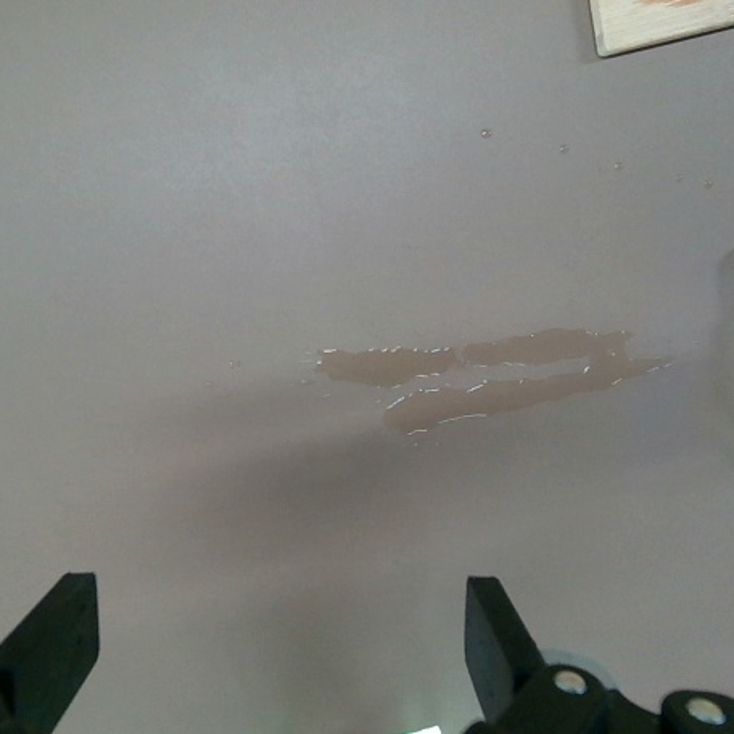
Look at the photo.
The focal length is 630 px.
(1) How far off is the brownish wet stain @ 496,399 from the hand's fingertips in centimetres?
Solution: 44.1
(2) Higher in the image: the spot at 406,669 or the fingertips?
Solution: the fingertips
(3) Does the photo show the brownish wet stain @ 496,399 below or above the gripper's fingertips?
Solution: above
